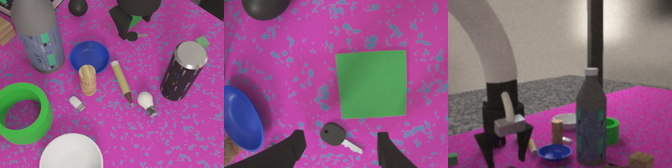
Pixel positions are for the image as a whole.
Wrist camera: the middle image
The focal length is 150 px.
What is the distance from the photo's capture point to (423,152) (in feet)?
0.404

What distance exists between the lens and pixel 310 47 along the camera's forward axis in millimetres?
121

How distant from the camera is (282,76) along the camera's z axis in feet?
0.437

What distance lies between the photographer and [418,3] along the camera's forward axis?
0.094m

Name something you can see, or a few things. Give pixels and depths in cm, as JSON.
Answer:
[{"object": "tile", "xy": [372, 84], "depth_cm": 11.6}, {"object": "bowl", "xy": [240, 118], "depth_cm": 15.5}, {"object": "key", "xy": [337, 136], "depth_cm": 13.3}]

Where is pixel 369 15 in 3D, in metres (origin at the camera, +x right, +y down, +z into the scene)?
(0.025, -0.054, 0.106)

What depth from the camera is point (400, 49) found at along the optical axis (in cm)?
10.7

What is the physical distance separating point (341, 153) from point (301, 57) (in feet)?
0.333

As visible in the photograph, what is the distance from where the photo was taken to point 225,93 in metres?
0.141

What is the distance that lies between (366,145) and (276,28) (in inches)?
5.48

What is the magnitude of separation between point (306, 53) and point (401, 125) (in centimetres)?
10.6

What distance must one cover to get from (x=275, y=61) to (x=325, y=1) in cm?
6.9

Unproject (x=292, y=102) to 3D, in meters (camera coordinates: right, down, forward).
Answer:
(-0.042, 0.017, 0.137)

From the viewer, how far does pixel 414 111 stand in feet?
0.379

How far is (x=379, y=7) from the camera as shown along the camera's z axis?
102mm
